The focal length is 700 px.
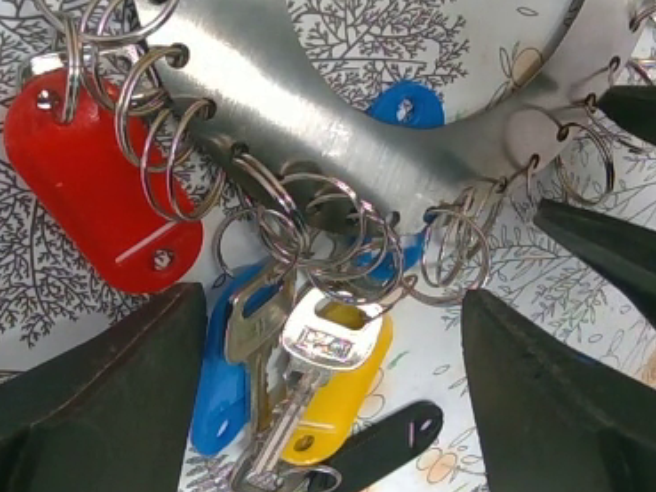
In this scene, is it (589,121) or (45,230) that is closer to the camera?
(45,230)

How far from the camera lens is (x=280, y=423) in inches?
6.90

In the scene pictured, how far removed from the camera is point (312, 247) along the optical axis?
0.159m

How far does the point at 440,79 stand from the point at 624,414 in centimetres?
9.7

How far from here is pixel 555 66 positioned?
0.570ft

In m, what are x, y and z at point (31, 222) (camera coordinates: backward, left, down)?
(-0.126, 0.054, -0.004)

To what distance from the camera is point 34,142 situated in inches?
4.52

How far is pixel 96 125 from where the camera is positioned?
119mm

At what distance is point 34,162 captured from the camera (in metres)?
0.116

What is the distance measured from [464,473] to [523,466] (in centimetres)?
15.2

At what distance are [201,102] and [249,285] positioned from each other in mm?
43

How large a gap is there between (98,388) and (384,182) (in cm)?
8.8

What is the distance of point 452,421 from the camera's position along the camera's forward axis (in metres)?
0.225

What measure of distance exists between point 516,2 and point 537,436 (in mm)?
106

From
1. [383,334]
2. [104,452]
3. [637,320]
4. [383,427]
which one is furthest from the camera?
[637,320]

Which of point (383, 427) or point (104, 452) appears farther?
point (383, 427)

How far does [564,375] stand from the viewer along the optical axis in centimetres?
9.4

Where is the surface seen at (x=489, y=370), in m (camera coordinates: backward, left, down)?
(-0.122, -0.028, 0.022)

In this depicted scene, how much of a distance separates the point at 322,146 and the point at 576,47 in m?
0.076

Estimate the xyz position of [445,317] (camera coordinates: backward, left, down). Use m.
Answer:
(-0.199, -0.033, 0.020)

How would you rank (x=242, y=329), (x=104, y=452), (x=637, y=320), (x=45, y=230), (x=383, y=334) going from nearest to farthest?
1. (x=104, y=452)
2. (x=45, y=230)
3. (x=242, y=329)
4. (x=383, y=334)
5. (x=637, y=320)

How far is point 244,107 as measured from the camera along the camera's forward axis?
13.5 centimetres

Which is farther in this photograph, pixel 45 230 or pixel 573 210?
pixel 573 210
